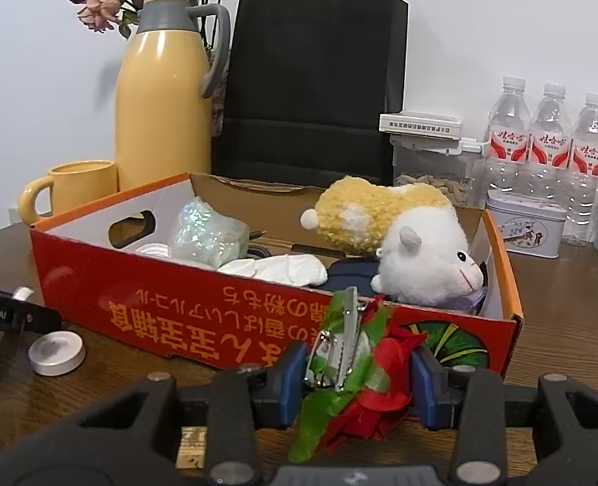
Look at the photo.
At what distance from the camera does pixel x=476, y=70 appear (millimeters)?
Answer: ~545 mm
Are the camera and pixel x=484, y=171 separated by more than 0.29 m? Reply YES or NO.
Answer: YES
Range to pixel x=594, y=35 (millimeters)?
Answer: ~448 mm
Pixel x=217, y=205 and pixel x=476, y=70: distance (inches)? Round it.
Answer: ~17 in
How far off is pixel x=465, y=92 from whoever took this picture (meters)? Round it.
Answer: ~0.56 m
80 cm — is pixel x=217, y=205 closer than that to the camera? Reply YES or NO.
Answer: YES
